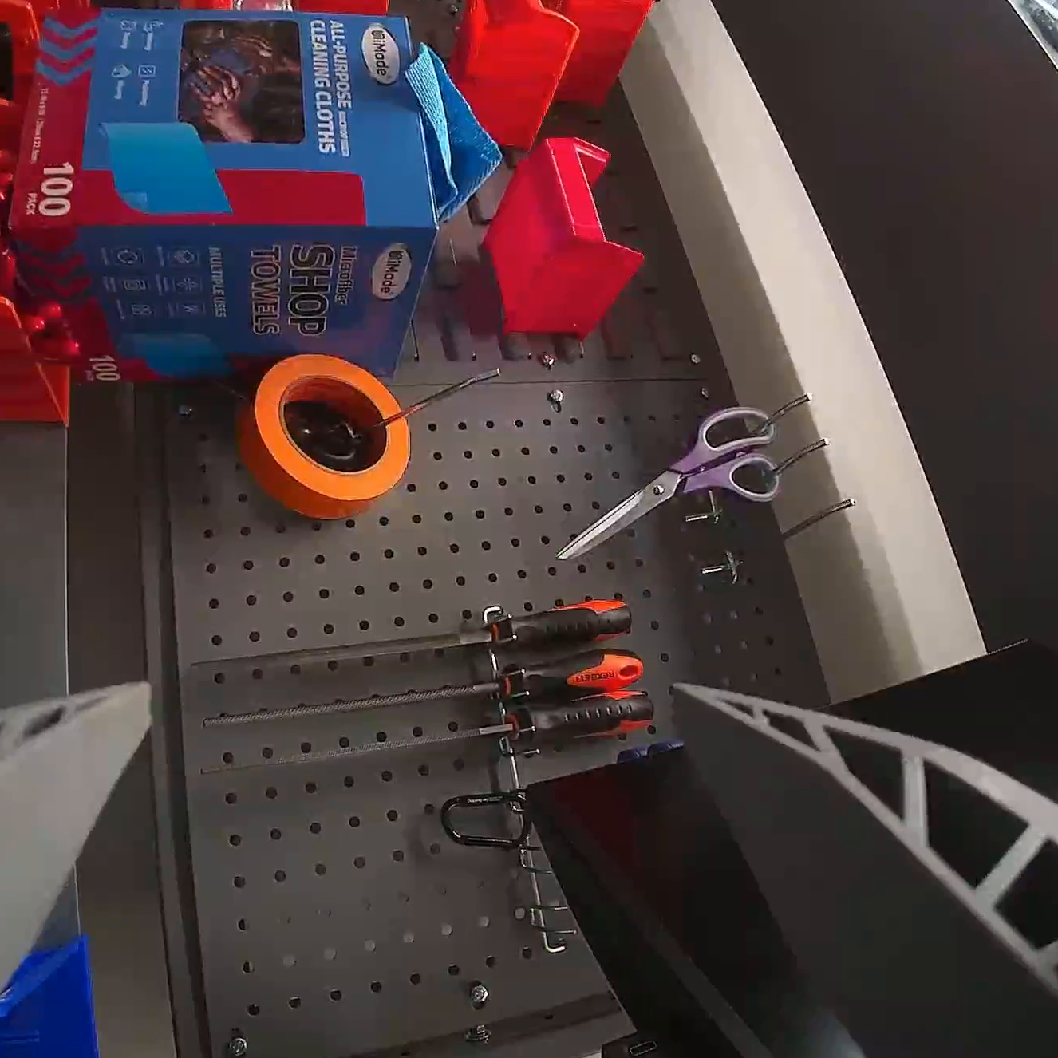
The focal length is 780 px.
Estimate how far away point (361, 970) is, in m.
0.46
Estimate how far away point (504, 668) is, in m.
0.54
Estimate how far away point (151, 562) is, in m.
0.52
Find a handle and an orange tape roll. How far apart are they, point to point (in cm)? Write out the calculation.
Handle: pixel (593, 619), depth ≈ 54.8 cm
Orange tape roll: pixel (288, 475), depth ≈ 51.2 cm
Offset in the image plane ≈ 23.4 cm
Depth offset = 54.8 − 51.2 = 3.6 cm
Straight-line distance = √(offset in the image plane² + depth offset²) = √(23.4² + 3.6²) = 23.7 cm
